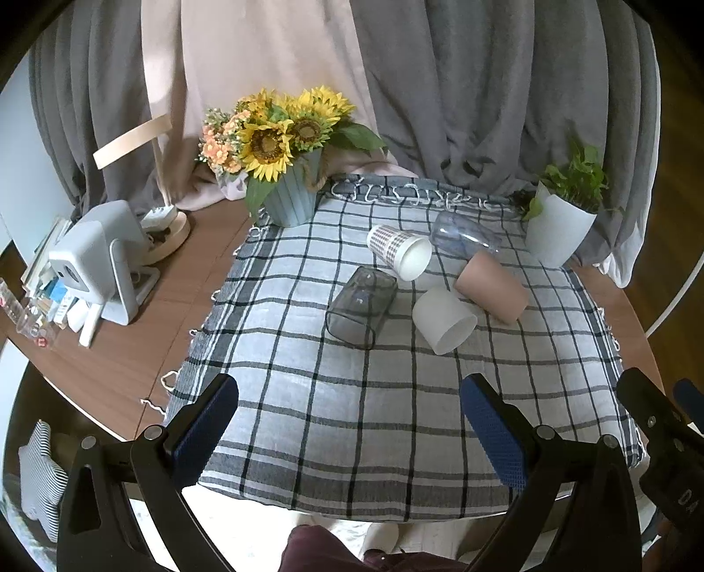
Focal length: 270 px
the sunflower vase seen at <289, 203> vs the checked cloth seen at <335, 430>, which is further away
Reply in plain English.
Of the sunflower vase seen at <289, 203> and the checked cloth seen at <335, 430>, the one sitting further away is the sunflower vase.
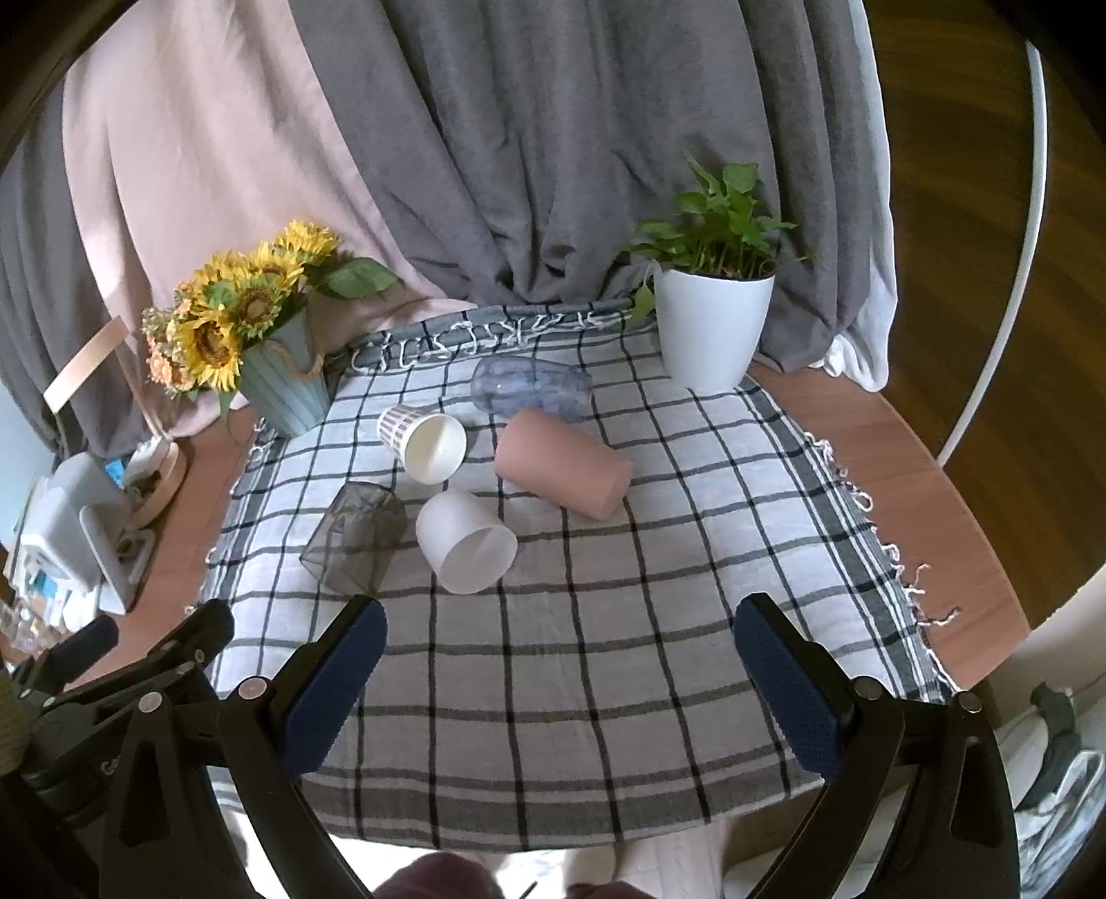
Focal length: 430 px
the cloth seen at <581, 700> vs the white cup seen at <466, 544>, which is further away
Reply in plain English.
Of the cloth seen at <581, 700> and the white cup seen at <466, 544>, the one sitting further away is the white cup.
